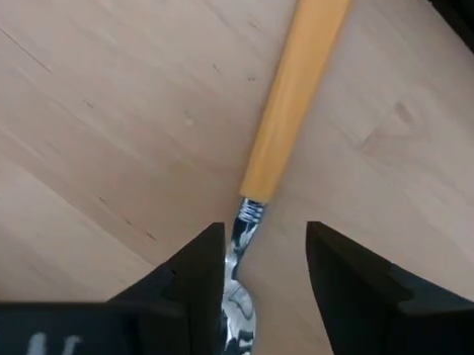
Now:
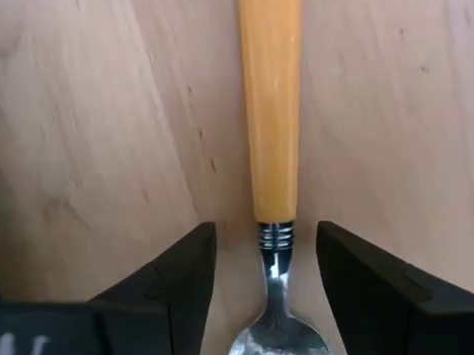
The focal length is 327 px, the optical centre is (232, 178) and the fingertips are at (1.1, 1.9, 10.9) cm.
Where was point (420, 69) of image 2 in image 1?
[248, 80]
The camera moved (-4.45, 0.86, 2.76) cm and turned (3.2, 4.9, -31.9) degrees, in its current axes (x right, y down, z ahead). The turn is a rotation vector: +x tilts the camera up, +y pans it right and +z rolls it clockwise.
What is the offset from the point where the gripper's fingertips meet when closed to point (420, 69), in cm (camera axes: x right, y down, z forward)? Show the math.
In image 1: (248, 80)
Lens distortion: small
With the camera's turn undone = (248, 80) rotated by (-3.2, -4.9, 31.9) degrees = (265, 114)
Parallax in x = 265 − 420 = -155 px
Pixels from centre = 265 − 232 = 33 px
Depth = (focal length × move right − pixels from centre × move ahead) / parallax = (327 × (-4.45) − 33 × 2.76) / (-155) = (-1455.15 − 91.08) / (-155) = -1546.23 / (-155) = 10.0 cm
Right of the camera = (x − centre x) × depth / focal length = (420 − 232) × 10.0 / 327 = 5.7 cm
Down from the camera = (y − centre y) × depth / focal length = (69 − 178) × 10.0 / 327 = -3.3 cm
From the fingertips = (right, down, depth) − fingertips = (5.7, -3.3, 10.0) − (1.1, 1.9, 10.9) = (4.6, -5.2, -0.9) cm
Between the fingers? no
